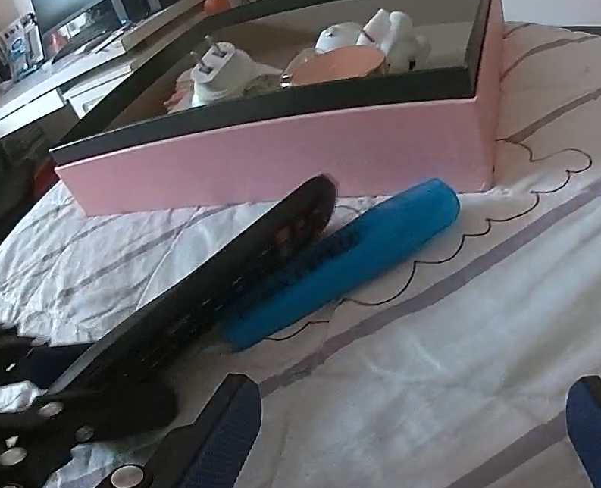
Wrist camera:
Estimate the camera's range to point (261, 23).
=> 41.1 centimetres from the camera.
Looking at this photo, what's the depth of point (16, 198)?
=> About 162.4 centimetres.
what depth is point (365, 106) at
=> About 18.3 centimetres from the camera.
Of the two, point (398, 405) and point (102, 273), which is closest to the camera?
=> Point (398, 405), it seems.
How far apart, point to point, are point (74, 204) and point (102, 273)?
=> About 12.9 centimetres.
